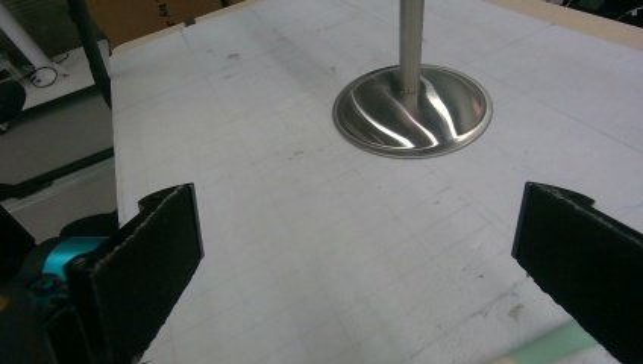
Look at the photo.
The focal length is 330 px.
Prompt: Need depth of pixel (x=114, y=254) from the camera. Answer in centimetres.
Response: 6.1cm or so.

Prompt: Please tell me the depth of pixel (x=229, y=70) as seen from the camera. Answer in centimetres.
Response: 43.1cm, roughly.

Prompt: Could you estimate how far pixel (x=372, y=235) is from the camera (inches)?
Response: 9.0in, roughly.

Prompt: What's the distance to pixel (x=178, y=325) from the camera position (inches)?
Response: Roughly 8.2in.

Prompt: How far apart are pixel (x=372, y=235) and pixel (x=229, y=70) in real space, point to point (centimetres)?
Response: approx 31.4cm

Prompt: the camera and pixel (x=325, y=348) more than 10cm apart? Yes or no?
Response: Yes

